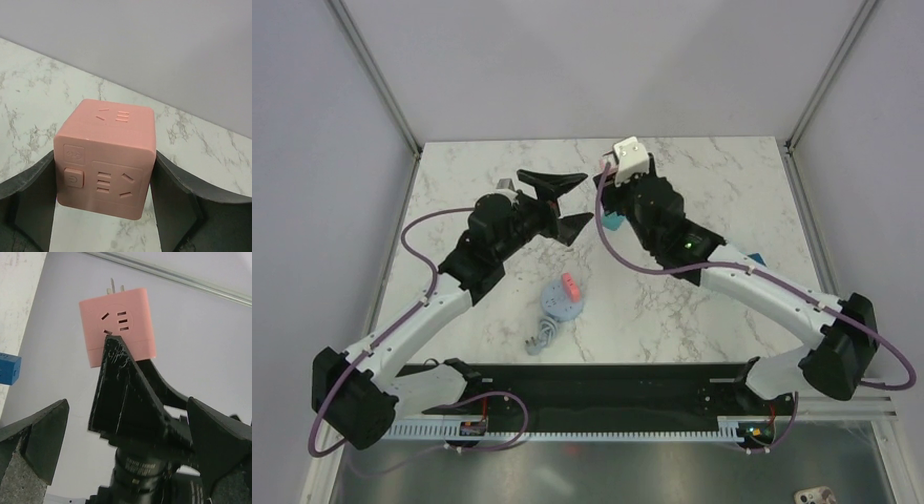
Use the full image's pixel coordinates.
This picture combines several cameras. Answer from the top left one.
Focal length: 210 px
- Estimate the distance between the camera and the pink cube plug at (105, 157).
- The depth of the pink cube plug at (105, 157) is 11.6 centimetres.
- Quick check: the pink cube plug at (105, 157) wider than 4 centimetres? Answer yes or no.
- yes
